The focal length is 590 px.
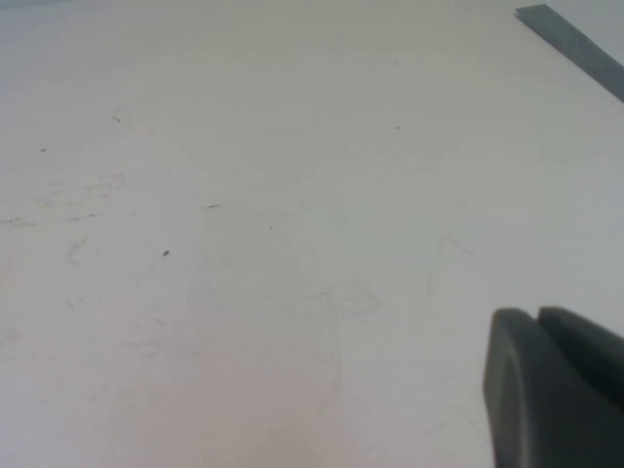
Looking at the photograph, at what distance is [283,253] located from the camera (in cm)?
35.7

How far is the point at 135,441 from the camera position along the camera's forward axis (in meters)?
0.274

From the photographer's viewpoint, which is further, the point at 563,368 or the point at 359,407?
the point at 359,407

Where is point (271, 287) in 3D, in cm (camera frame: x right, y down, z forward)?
(-2.2, 2.3, 33.8)

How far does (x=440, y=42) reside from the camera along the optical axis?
54.8 cm

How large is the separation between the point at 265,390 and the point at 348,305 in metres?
0.066

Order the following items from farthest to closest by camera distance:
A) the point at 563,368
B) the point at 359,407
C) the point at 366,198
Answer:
1. the point at 366,198
2. the point at 359,407
3. the point at 563,368

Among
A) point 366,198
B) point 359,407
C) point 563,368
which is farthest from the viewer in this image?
point 366,198

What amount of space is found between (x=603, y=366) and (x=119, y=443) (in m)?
0.235

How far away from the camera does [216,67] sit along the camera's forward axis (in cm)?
54.9

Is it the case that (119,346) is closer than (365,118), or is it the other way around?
(119,346)

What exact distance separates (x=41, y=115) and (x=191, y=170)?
17.5cm

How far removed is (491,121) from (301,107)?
0.490 ft

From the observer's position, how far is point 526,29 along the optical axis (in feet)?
1.809

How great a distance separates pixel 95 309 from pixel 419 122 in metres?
0.268

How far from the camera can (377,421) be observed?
267mm

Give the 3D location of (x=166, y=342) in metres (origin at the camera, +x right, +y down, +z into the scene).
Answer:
(-0.077, 0.051, 0.316)

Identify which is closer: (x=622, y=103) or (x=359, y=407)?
(x=359, y=407)

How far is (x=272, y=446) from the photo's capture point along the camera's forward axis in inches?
10.40

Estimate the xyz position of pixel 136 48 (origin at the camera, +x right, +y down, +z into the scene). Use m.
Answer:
(-0.172, -0.196, 0.590)

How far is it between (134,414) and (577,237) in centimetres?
25.9

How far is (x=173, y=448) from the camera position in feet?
0.881

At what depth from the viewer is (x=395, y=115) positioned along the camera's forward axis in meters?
0.462
